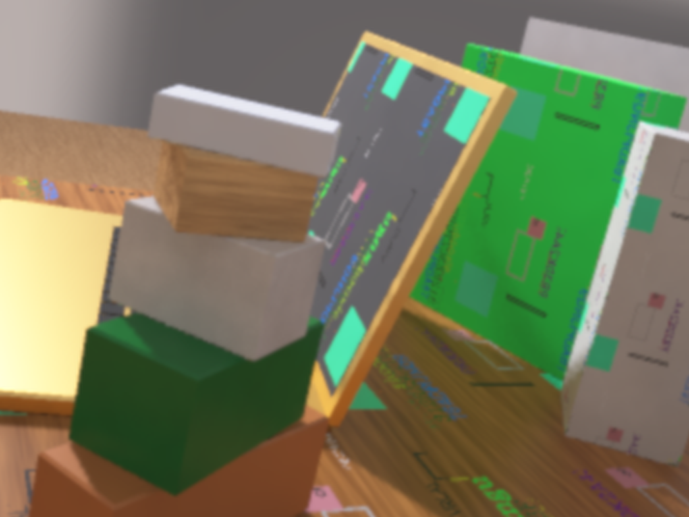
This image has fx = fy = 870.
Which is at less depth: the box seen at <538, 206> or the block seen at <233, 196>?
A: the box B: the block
B
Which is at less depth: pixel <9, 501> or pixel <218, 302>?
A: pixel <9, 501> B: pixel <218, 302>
B
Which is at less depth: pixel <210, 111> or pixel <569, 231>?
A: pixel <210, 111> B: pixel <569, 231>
A
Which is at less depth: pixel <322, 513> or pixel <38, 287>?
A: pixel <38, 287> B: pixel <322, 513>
B
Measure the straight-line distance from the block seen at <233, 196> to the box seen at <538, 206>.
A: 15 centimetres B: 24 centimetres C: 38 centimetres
C
